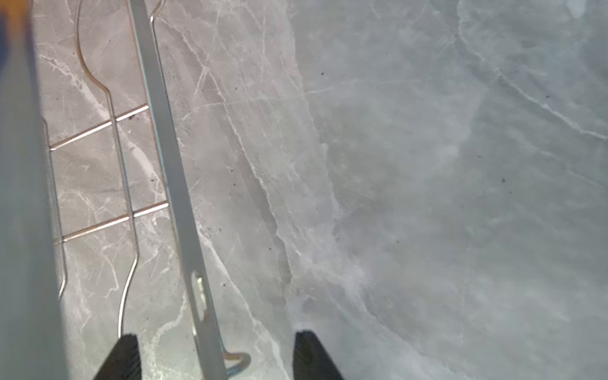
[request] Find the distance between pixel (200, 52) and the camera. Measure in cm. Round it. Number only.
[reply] 19
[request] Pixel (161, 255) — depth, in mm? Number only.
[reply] 181
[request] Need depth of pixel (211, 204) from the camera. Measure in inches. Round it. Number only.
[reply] 7
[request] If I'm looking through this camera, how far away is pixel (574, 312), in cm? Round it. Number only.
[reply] 16
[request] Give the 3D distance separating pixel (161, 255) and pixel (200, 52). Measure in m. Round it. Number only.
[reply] 0.10
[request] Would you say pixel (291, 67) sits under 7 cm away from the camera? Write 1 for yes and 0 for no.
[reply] 0
